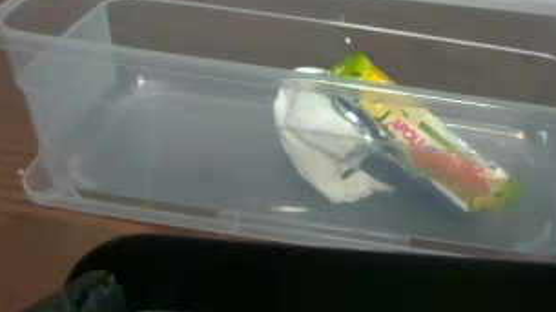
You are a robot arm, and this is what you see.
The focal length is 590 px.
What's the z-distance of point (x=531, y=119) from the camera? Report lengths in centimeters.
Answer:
24.9
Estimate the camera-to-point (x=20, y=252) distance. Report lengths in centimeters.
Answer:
32.5
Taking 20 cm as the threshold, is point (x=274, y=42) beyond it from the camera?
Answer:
yes
